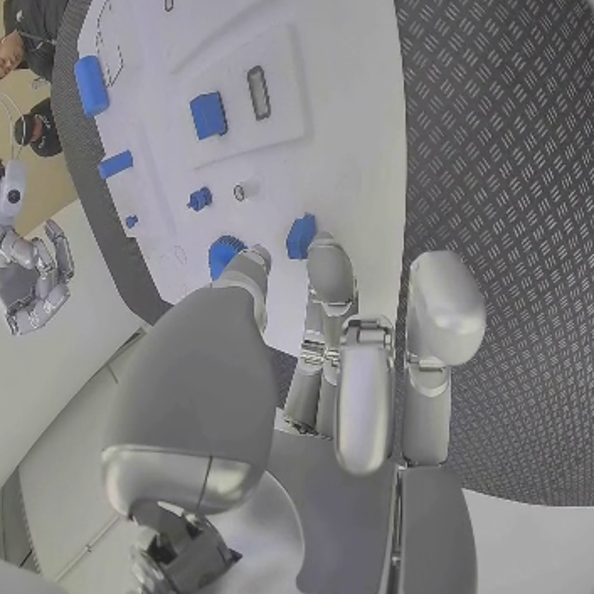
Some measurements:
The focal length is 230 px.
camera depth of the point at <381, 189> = 5 inches.
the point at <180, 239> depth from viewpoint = 10 inches.
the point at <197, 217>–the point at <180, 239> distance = 2 inches.
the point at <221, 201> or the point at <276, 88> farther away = The point at <221, 201>.
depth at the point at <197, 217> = 8 inches.
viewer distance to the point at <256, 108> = 5 inches.
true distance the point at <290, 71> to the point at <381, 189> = 3 inches.
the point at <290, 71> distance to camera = 4 inches.
